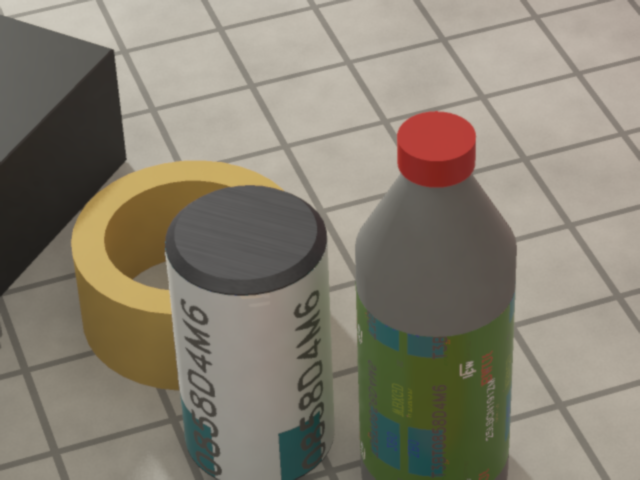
- I'd like to know which is nearer the camera: the bottle at (435, 315) or the point at (520, 304). Answer in a sentence.
- I'd say the bottle at (435, 315).
- quick q: the can at (252, 332) farther from cam than the point at (37, 16)? Write 1 for yes and 0 for no.
- 0
- Give me the depth of the point at (153, 313). Give it in cm. Tell me briefly.
- Depth: 95.8 centimeters.
- does the point at (530, 217) sit further than 68 centimeters away from the lens
Write 1 for yes and 0 for no.
- 1
- Give me the range from the camera to the point at (276, 342). Give it in cm. Answer in a sentence.
- I'd say 88.2 centimeters.
- What distance separates the point at (446, 260) from the camera, in cm? Tell me briefly.
- Estimated at 83.5 centimeters.
- I'd like to know the distance between the can at (252, 332) and the point at (37, 16). Give it in cm. Answer in a sentence.
- It comes to 39.1 centimeters.
